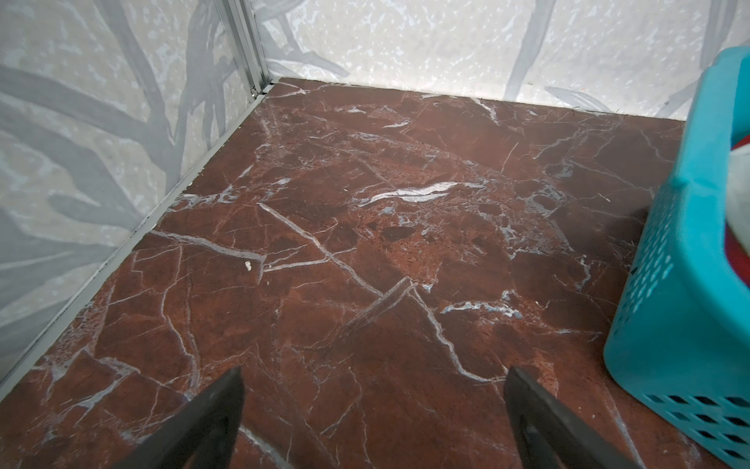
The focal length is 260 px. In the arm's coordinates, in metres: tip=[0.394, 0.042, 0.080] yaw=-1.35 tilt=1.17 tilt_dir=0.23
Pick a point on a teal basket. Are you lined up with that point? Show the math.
Teal basket: pixel (678, 342)
Where the gripper would land, going straight down: (372, 417)
Gap right in the picture ≈ 0.127 m
Gap up in the picture ≈ 0.015 m
Picture right, in the arm's axes = (cos(yaw), sin(yaw)) = (cos(-1.35), sin(-1.35)) = (0.219, -0.976)
Picture up, in the arm's axes = (-sin(yaw), cos(yaw)) = (0.976, 0.219)
Move = gap right · picture right + gap up · picture up = 0.127 · (0.219, -0.976) + 0.015 · (0.976, 0.219) = (0.042, -0.121) m
Goal = tip + move = (0.394, 0.042) + (0.042, -0.121) = (0.436, -0.079) m
Length of the move = √(0.042² + (-0.121)²) = 0.128 m
Lined up (within 0.02 m)? 0.128 ≥ 0.02, so no
